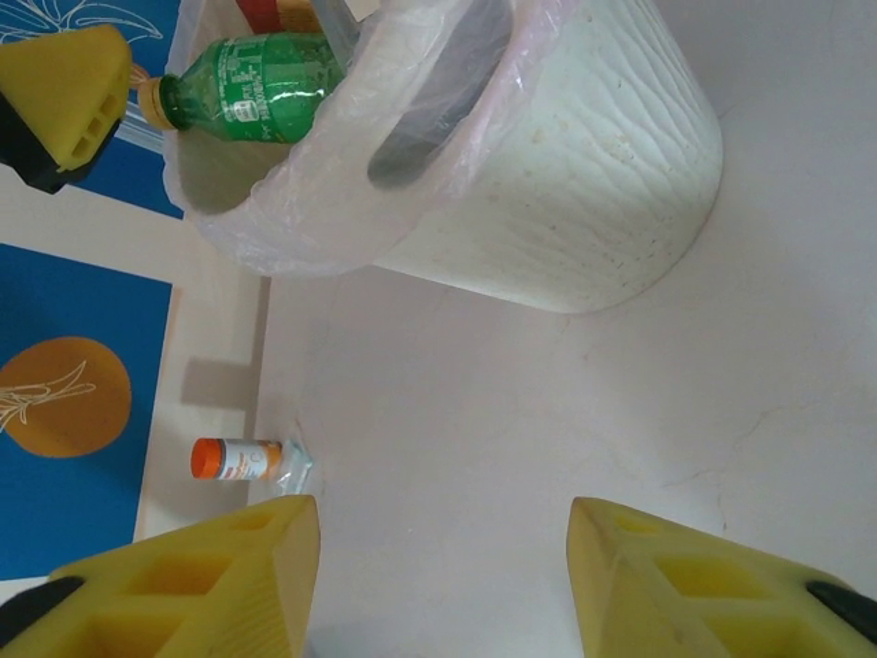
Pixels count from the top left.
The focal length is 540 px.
(1) Distance the end effector must still advance to draw level with the green bottle at [254, 88]?
Solution: 0.248 m
(2) how far should the hand go to the side and up or down to be in front of the green bottle at [254, 88]
Solution: left: 0.102 m / up: 0.058 m
